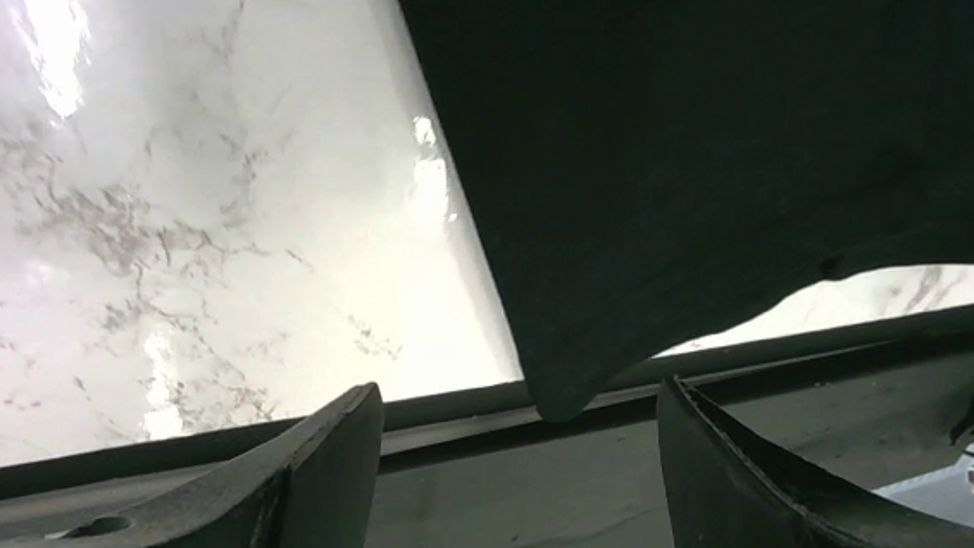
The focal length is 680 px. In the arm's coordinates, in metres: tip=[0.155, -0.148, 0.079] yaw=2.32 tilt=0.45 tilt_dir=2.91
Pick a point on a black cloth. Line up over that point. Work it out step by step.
Black cloth: at (714, 105)
Where the gripper would land: (425, 241)
Offset right in the picture ~ 0.094 m
Offset up in the picture ~ 0.031 m
Picture right, in the arm's axes = (cos(yaw), sin(yaw)) = (cos(2.32), sin(2.32)) = (-0.681, 0.732)
Picture up, in the arm's axes = (-sin(yaw), cos(yaw)) = (-0.732, -0.681)
Move = offset right * picture right + offset up * picture up = 0.094 * (-0.681, 0.732) + 0.031 * (-0.732, -0.681) = (-0.087, 0.048) m
New position = tip + move = (0.155, -0.148) + (-0.087, 0.048) = (0.068, -0.100) m
Distance to move = sqrt((-0.087)**2 + 0.048**2) = 0.099 m
Lined up to begin with (within 0.02 m)? 0.099 >= 0.02, so no
